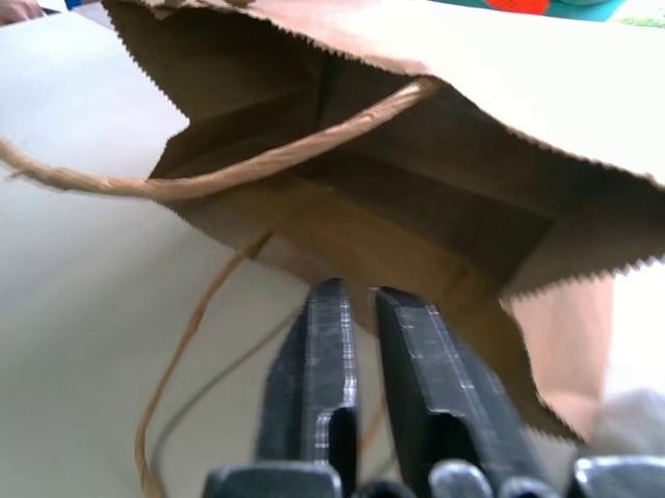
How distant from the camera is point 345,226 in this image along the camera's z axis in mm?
207

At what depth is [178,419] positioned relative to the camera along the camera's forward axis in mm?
156

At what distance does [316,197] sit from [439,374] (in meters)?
0.168

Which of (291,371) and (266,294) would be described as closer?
(291,371)

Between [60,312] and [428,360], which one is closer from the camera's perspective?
[428,360]

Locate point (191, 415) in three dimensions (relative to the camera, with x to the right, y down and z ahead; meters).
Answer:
(-0.052, 0.064, 0.157)

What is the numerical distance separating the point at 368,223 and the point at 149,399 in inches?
4.90

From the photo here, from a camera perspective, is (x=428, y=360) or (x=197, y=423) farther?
(x=197, y=423)

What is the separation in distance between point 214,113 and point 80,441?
0.461 ft

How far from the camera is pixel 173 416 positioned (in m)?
0.156

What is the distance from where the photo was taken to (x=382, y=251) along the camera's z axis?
0.191 metres

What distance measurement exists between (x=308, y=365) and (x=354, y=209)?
156 mm

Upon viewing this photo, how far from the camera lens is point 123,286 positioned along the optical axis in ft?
0.655

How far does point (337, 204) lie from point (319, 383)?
6.44 inches

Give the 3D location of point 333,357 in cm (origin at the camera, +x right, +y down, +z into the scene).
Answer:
(0.1, 1.7, 6.5)

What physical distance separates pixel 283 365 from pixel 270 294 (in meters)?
0.127

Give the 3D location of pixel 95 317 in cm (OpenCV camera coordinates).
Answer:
(-10.8, 3.2, 18.9)

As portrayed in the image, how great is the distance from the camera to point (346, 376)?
6.2 cm

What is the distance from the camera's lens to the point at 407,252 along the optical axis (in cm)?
18.9

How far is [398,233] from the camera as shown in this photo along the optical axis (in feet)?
0.648

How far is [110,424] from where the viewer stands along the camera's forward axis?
15.5 centimetres

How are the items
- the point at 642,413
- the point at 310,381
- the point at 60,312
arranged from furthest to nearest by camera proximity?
the point at 60,312, the point at 642,413, the point at 310,381

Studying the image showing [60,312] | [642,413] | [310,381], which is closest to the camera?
[310,381]
